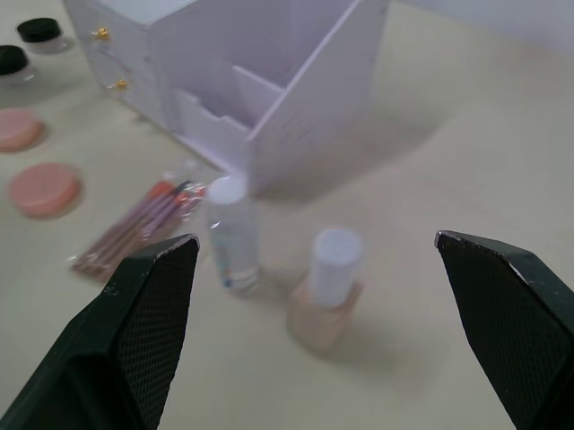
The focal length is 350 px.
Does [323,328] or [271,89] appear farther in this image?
[271,89]

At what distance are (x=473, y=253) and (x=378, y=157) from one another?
1.012 feet

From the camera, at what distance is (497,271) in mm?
74

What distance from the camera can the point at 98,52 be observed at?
1.191 feet

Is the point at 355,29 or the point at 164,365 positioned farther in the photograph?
the point at 355,29

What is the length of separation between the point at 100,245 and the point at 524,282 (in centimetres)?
29.6

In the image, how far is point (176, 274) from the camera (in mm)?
81

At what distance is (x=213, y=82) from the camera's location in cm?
35.5

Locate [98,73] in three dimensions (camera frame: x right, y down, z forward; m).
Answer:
(-0.220, -0.161, 0.401)

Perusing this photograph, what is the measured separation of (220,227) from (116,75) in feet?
0.87

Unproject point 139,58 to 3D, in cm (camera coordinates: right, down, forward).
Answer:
(-13.3, -13.8, 30.9)

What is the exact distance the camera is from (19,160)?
348 mm

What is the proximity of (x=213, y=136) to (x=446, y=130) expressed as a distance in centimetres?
27.2

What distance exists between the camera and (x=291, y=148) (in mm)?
334

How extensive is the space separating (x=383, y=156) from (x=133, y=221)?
10.15 inches

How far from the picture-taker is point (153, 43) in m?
0.29

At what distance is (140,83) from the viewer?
34.0 cm

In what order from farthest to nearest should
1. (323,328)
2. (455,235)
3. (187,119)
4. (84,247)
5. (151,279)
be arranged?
(187,119), (84,247), (323,328), (455,235), (151,279)

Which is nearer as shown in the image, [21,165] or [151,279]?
[151,279]

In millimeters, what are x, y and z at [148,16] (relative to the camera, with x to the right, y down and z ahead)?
(-116, -163, 287)

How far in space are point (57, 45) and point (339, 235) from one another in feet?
1.72

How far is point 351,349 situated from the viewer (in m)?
0.24

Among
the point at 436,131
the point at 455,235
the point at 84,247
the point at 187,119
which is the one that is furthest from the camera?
the point at 436,131
